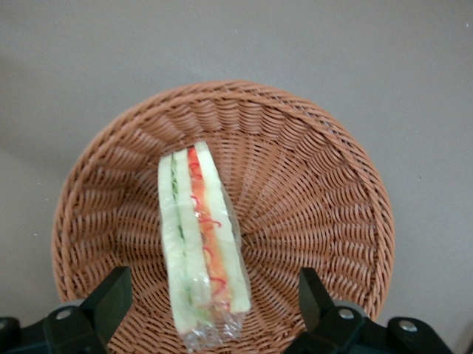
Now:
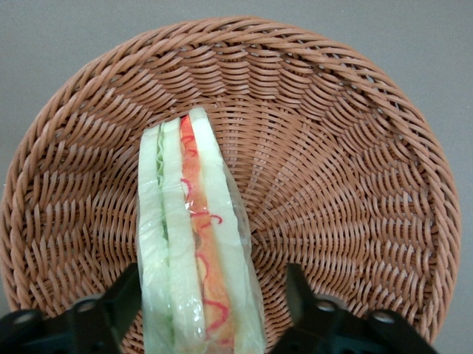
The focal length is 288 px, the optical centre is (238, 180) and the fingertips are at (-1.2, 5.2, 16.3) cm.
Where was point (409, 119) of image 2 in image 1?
[354, 152]
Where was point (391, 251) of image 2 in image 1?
[349, 249]
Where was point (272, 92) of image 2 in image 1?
[256, 129]
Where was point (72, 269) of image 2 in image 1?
[102, 265]
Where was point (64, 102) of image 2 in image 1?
[105, 140]
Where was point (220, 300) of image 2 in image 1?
[220, 277]
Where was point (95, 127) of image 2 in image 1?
[124, 157]
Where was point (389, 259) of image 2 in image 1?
[348, 255]
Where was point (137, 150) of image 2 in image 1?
[154, 172]
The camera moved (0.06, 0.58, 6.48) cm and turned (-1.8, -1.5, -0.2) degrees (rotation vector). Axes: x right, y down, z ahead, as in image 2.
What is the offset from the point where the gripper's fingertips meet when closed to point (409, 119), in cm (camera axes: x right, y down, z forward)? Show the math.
In image 1: (354, 152)
Lens distortion: small
Without the rotation = (354, 152) rotated by (1.8, 1.5, 0.2) degrees = (363, 143)
Shift in x = 363 − 409 = -46 px
Pixels from centre = 363 − 238 = 125 px
Depth = (focal length × move right − pixels from centre × move ahead) ÷ shift = (288 × 0.06 − 125 × 6.48) ÷ (-46) = (17.28 − 810) ÷ (-46) = -792.72 ÷ (-46) = 17.2 cm
Right of the camera = (x − centre x) × depth ÷ focal length = (409 − 238) × 17.2 ÷ 288 = 10.2 cm
Down from the camera = (y − centre y) × depth ÷ focal length = (119 − 180) × 17.2 ÷ 288 = -3.6 cm
From the fingertips = (right, down, depth) − fingertips = (10.2, -3.6, 17.2) − (-1.2, 5.2, 16.3) = (11.4, -8.8, 0.9) cm
Between the fingers? no
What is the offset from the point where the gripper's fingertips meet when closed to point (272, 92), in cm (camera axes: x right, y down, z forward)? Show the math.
In image 1: (256, 129)
Lens distortion: small
Without the rotation = (256, 129) rotated by (1.8, 1.5, 0.2) degrees = (264, 120)
Shift in y = 120 − 92 = 28 px
Pixels from centre = 120 − 180 = -60 px
Depth = (focal length × move down − pixels from centre × move ahead) ÷ shift = (288 × 0.58 − (-60) × 6.48) ÷ 28 = (167.04 − (-388.8)) ÷ 28 = 555.84 ÷ 28 = 19.9 cm
Right of the camera = (x − centre x) × depth ÷ focal length = (272 − 238) × 19.9 ÷ 288 = 2.3 cm
Down from the camera = (y − centre y) × depth ÷ focal length = (92 − 180) × 19.9 ÷ 288 = -6.1 cm
From the fingertips = (right, down, depth) − fingertips = (2.3, -6.1, 19.9) − (-1.2, 5.2, 16.3) = (3.5, -11.3, 3.6) cm
Between the fingers? no
